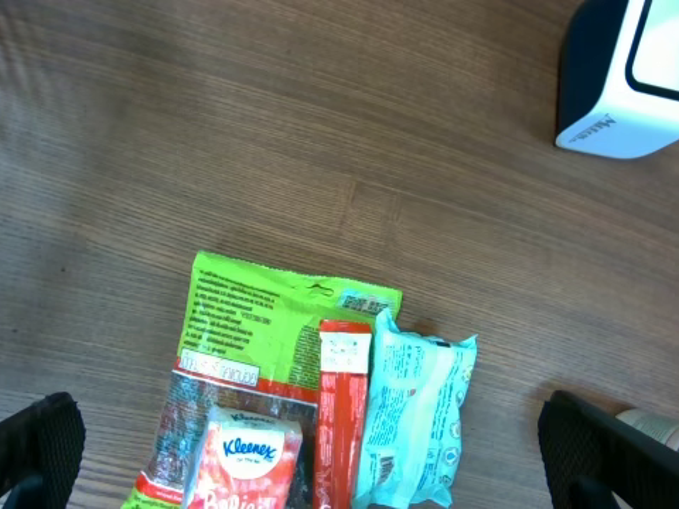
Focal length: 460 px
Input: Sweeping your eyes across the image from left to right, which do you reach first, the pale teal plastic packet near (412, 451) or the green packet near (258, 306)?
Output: the green packet
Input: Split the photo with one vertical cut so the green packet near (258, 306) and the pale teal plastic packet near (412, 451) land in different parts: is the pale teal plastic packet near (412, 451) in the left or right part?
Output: right
